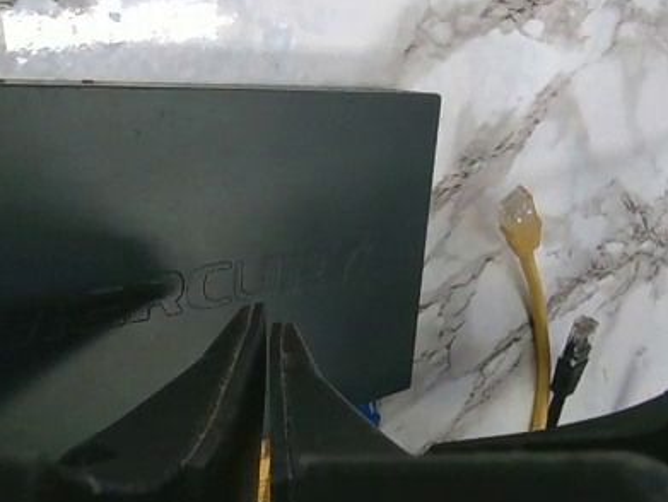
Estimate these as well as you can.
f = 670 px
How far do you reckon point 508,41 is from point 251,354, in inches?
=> 7.7 inches
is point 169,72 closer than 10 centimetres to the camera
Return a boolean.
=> False
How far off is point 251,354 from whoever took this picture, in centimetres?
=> 11.3 centimetres
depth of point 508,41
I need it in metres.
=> 0.260 metres
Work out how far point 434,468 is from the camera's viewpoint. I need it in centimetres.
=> 3.3 centimetres
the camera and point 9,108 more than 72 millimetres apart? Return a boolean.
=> True
